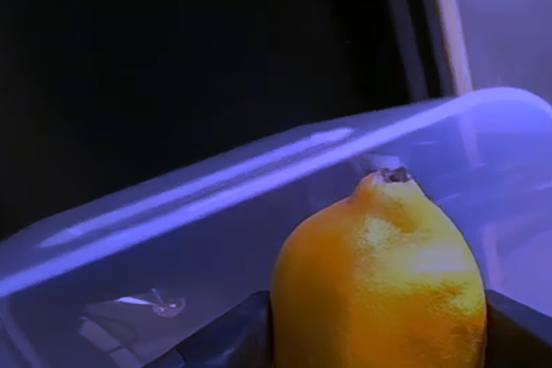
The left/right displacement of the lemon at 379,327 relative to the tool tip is 3 mm left.
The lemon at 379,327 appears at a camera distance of 85 mm.
